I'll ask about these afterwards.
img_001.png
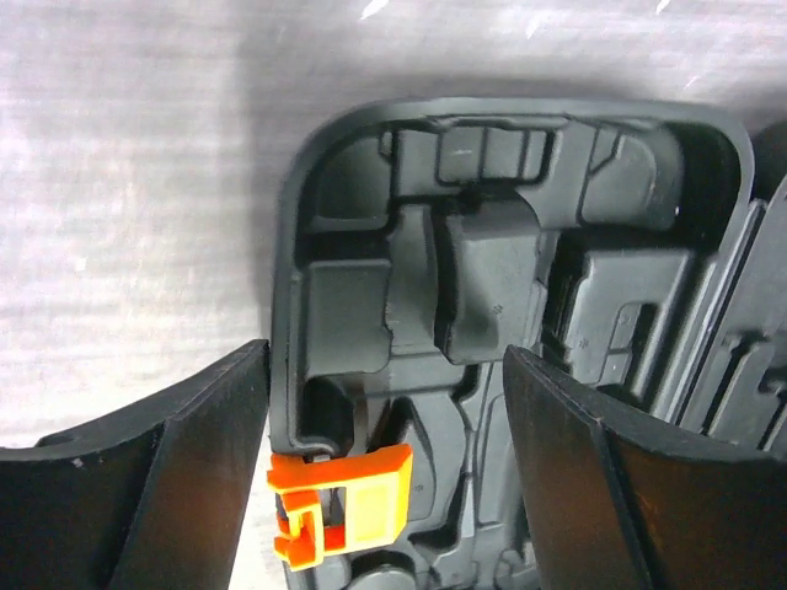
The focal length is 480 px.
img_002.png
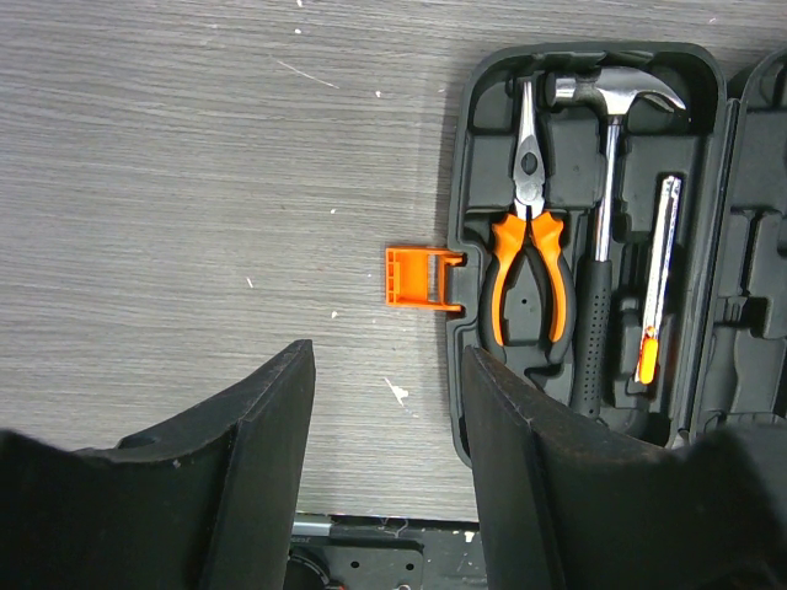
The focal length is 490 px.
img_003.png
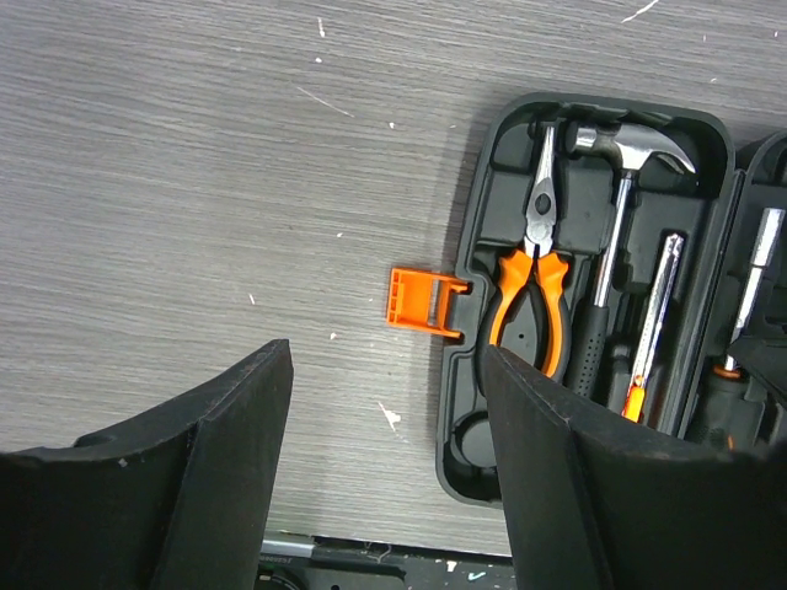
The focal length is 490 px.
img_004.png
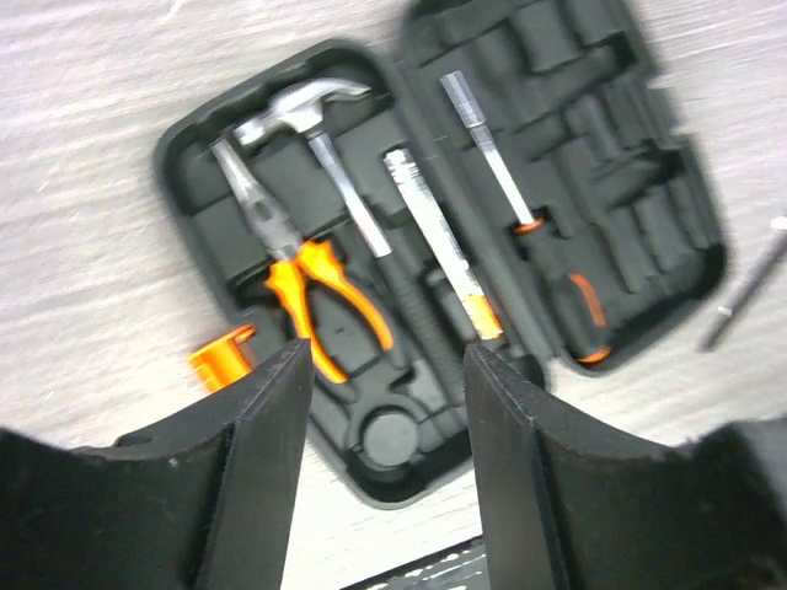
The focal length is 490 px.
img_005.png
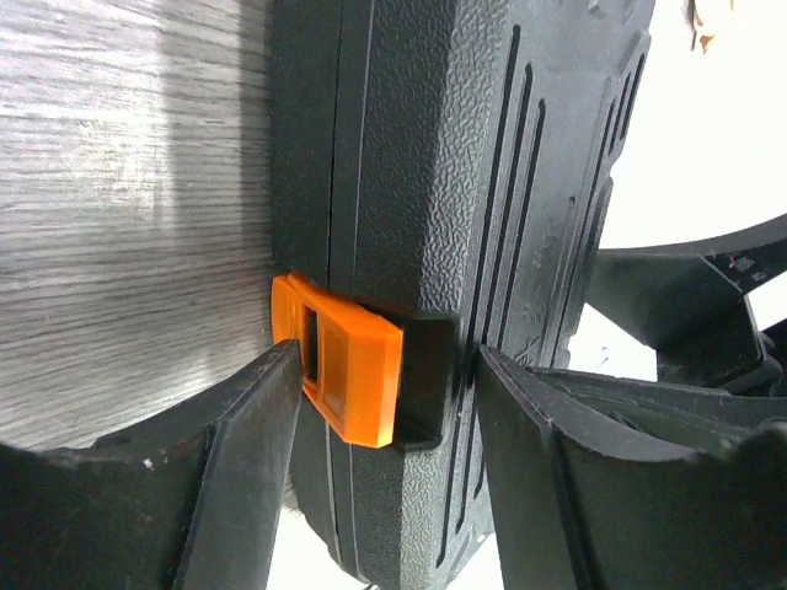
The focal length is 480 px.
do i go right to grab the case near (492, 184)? Yes.
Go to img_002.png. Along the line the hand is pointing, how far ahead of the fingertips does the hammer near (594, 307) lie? About 9.7 centimeters.
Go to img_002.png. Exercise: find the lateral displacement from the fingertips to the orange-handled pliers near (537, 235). 8.4 centimeters to the right.
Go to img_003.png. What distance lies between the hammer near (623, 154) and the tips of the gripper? About 20.5 centimeters.
